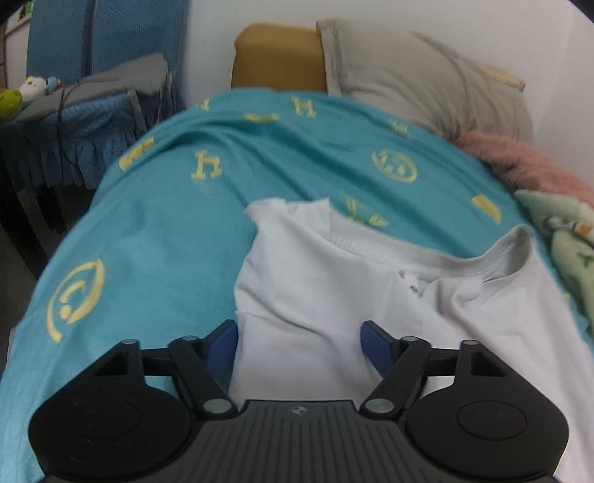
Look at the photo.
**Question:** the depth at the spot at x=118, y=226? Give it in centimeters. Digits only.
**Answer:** 18.8

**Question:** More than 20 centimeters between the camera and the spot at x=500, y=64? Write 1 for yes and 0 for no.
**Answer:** 1

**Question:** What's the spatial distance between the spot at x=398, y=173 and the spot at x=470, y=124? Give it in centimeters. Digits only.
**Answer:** 46.3

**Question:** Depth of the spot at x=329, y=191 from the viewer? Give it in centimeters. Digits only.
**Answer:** 25.5

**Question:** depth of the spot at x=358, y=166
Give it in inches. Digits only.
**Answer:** 11.4

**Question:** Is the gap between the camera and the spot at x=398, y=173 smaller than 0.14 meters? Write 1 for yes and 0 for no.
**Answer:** 0

